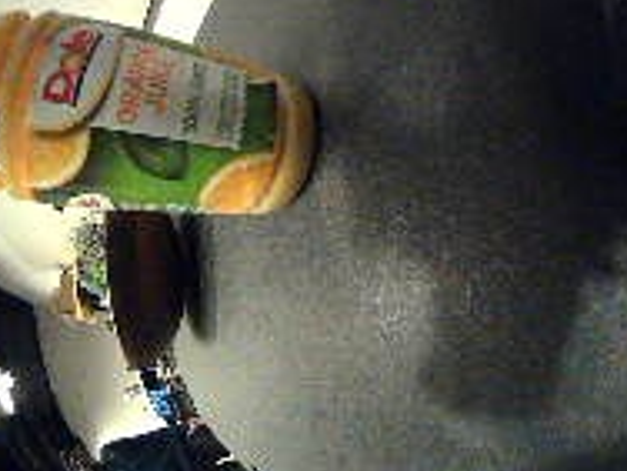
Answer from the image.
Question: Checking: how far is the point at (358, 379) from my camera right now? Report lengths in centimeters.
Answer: 9.9cm.

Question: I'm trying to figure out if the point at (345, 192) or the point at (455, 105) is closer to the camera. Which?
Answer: The point at (455, 105).

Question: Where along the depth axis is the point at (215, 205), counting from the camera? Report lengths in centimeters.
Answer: 9.9cm.

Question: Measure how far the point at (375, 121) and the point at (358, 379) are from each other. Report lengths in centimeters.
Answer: 10.1cm.

